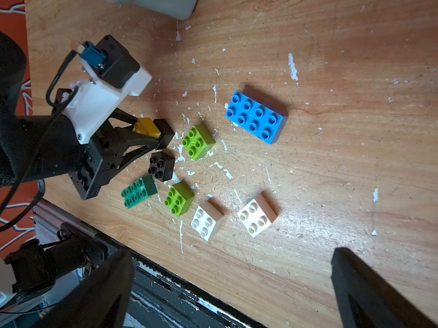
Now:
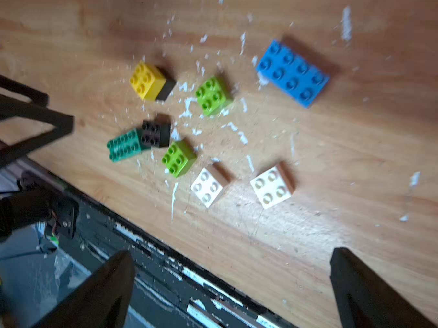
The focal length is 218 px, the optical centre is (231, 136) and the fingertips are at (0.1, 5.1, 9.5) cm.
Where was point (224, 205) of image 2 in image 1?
[223, 236]
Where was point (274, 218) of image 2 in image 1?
[265, 244]
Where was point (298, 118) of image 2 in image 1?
[269, 151]
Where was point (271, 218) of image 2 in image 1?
[262, 244]
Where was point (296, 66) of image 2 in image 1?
[255, 110]
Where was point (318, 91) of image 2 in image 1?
[276, 129]
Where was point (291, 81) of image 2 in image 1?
[253, 124]
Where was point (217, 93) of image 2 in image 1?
[199, 140]
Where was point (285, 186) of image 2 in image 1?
[266, 215]
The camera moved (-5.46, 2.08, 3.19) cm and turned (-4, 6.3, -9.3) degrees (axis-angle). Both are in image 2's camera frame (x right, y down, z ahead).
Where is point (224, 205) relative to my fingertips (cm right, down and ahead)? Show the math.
Match in image 1: (223, 236)
Lens distortion: small
With the camera's turn undone = (223, 236) rotated by (4, -6.3, 9.3) degrees = (185, 215)
Disparity in x = 185 − 224 = -39 px
Pixels from centre = 185 − 231 = -46 px
Depth = (focal length × move right − pixels from centre × move ahead) / disparity = (218 × (-5.46) − (-46) × 3.19) / (-39) = (-1190.28 − (-146.74)) / (-39) = -1043.54 / (-39) = 26.8 cm
Right of the camera ≈ -0.8 cm
Down from the camera ≈ 7.9 cm
Offset = (right, down, depth) − fingertips = (-0.8, 7.9, 26.8) − (0.1, 5.1, 9.5) = (-0.9, 2.8, 17.3) cm
Between the fingers? no
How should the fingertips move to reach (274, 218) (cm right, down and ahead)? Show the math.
Match in image 1: (265, 244)
Lens distortion: small
With the camera's turn undone = (265, 244) rotated by (4, -6.3, 9.3) degrees = (224, 227)
Disparity in x = 224 − 274 = -50 px
Pixels from centre = 224 − 231 = -7 px
Depth = (focal length × move right − pixels from centre × move ahead) / disparity = (218 × (-5.46) − (-7) × 3.19) / (-50) = (-1190.28 − (-22.33)) / (-50) = -1167.95 / (-50) = 23.4 cm
Right of the camera ≈ 4.6 cm
Down from the camera ≈ 8.2 cm
Offset = (right, down, depth) − fingertips = (4.6, 8.2, 23.4) − (0.1, 5.1, 9.5) = (4.5, 3.1, 13.9) cm
Between the fingers? no
